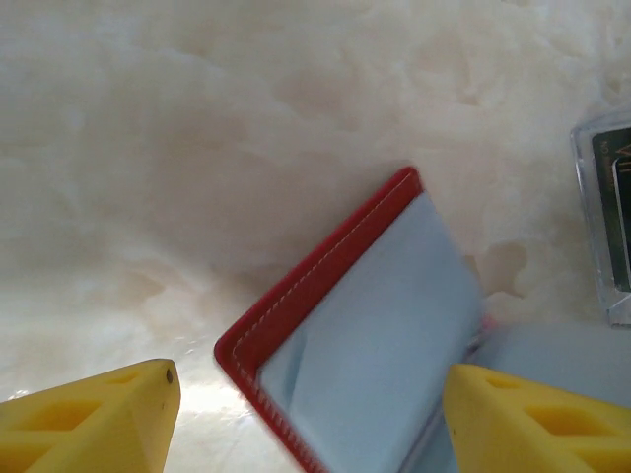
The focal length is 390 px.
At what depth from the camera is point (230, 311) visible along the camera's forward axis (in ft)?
0.461

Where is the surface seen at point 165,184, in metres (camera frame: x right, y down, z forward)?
(-0.047, -0.018, 0.127)

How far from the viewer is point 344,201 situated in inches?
5.85

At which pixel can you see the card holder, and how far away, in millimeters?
(375, 326), 149 millimeters

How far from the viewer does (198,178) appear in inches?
5.13

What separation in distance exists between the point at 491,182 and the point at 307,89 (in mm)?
92

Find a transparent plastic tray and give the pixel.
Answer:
[592, 159]

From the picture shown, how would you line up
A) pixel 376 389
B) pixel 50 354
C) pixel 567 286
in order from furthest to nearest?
pixel 567 286 > pixel 376 389 > pixel 50 354

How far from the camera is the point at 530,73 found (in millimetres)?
169

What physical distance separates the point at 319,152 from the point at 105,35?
7.6 centimetres

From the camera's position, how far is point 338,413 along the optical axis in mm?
134

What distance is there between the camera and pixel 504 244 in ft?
0.583

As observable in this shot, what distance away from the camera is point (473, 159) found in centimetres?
16.5

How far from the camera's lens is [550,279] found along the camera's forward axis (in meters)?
0.190

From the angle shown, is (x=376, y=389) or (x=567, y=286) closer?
(x=376, y=389)

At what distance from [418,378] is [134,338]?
0.368 feet

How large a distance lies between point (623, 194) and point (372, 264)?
0.422 feet

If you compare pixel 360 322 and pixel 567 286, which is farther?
pixel 567 286

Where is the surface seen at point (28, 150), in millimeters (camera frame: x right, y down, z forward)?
(-83, -27, 114)
